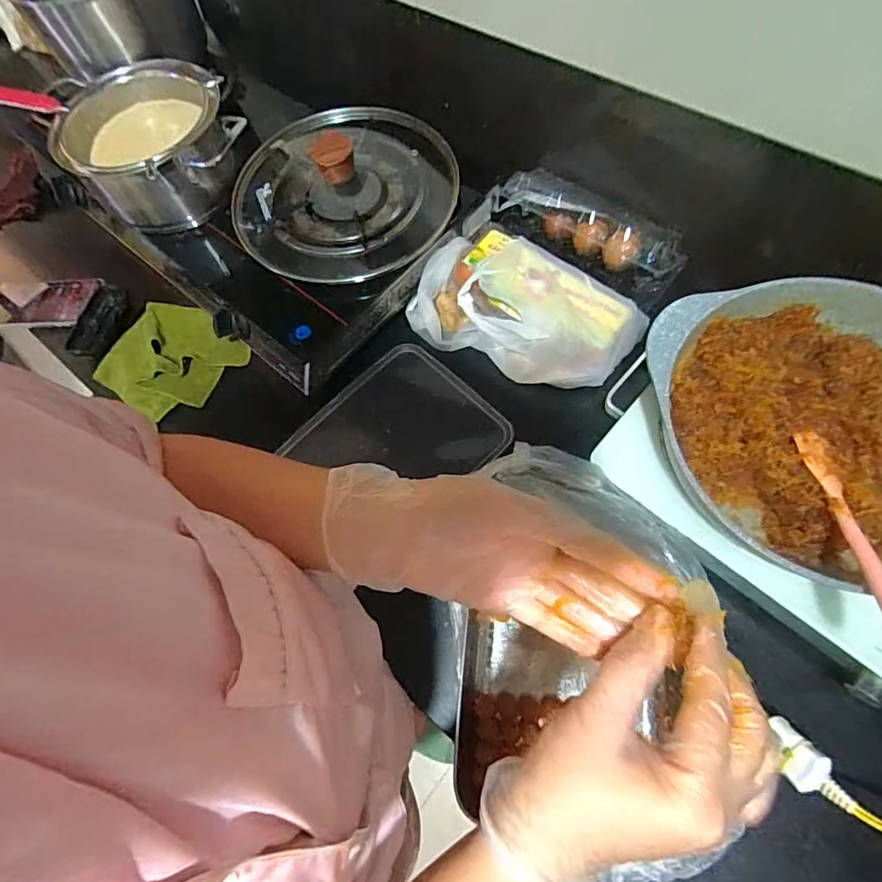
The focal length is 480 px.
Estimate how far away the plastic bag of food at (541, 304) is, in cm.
57.7
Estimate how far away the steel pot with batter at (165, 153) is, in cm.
61.8
